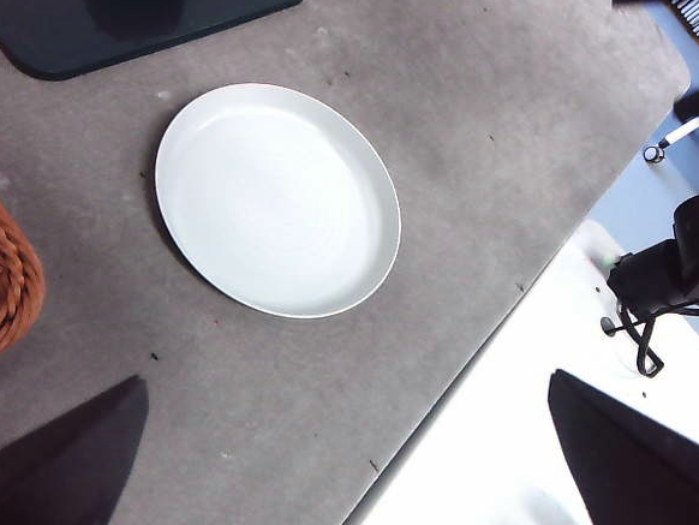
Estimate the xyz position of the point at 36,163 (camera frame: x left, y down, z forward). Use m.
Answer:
(0.191, -0.060, 0.334)

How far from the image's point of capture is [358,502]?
1.158ft

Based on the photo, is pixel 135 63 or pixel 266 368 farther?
pixel 135 63

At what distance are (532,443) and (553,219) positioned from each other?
0.23 m

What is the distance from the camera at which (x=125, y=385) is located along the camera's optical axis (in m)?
0.12

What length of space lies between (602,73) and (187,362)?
0.65 m

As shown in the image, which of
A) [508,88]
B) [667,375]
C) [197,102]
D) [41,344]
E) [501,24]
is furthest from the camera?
[501,24]

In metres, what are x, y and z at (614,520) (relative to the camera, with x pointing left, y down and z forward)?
(-0.047, 0.046, 0.098)

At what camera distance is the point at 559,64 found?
0.67 meters

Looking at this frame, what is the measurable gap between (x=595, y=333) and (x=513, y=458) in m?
0.17

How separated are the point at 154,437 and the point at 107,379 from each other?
4.2 cm

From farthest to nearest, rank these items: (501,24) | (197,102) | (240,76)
(501,24), (240,76), (197,102)

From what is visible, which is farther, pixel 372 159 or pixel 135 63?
pixel 372 159

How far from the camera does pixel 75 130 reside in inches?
13.92

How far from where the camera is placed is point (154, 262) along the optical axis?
1.137ft

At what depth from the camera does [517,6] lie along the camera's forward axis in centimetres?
67.5

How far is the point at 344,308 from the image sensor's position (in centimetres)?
38.3

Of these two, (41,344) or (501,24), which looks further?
(501,24)

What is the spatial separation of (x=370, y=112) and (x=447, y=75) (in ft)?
0.41

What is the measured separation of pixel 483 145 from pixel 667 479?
495mm

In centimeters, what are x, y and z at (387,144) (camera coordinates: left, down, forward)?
(-3.4, -10.5, 48.3)

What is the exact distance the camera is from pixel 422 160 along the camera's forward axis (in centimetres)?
49.6

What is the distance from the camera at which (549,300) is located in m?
0.51
